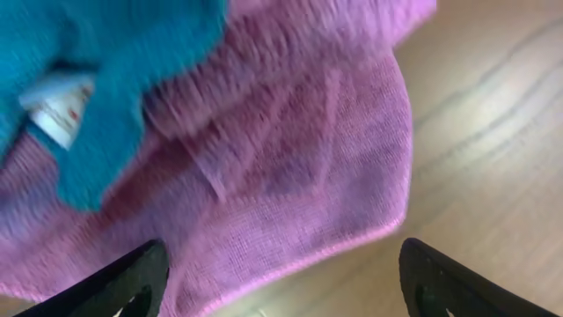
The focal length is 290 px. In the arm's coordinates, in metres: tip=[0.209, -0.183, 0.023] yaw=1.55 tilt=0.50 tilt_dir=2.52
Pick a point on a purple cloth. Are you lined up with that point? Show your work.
Purple cloth: at (291, 166)
Spot straight below the gripper: (257, 234)
Error right in the image ≈ 0.015 m
Error up in the image ≈ 0.030 m
Image right, in the arm's axes = (cos(yaw), sin(yaw)) = (cos(1.55), sin(1.55)) = (0.021, 1.000)
Image up, in the arm's axes = (-sin(yaw), cos(yaw)) = (-1.000, 0.021)
Move = error right × image right + error up × image up = 0.015 × (0.021, 1.000) + 0.030 × (-1.000, 0.021) = (-0.030, 0.016) m
Target = tip + move = (0.209, -0.183) + (-0.030, 0.016) = (0.179, -0.167) m
Length of the move = √((-0.030)² + 0.016²) = 0.034 m
Lined up (within 0.02 m)? 0.034 ≥ 0.02, so no
